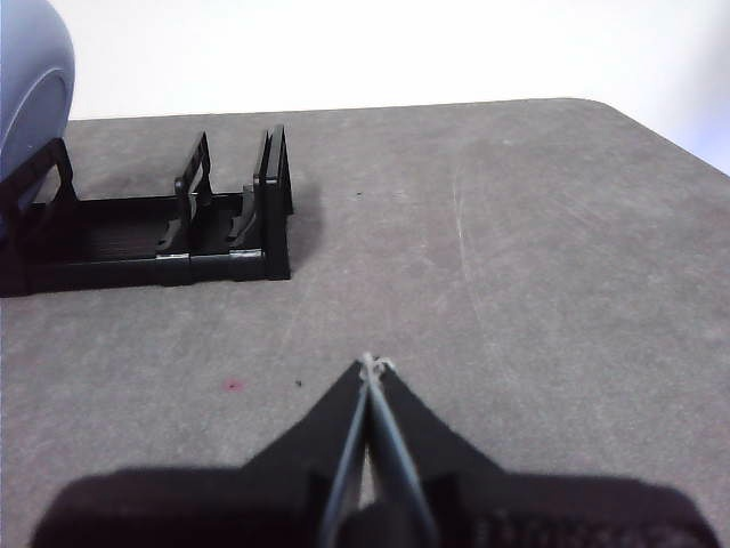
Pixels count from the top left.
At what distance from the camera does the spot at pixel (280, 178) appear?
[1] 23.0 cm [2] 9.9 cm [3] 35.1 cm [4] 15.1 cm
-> [3] 35.1 cm
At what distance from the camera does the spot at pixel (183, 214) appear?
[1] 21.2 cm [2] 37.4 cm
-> [2] 37.4 cm
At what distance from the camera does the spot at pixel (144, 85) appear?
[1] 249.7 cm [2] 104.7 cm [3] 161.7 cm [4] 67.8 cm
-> [4] 67.8 cm
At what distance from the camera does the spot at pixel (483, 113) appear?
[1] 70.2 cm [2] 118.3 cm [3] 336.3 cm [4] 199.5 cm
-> [1] 70.2 cm
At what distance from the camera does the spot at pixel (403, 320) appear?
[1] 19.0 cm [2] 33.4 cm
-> [2] 33.4 cm
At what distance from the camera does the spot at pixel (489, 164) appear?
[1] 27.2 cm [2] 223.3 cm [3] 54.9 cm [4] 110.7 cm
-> [3] 54.9 cm
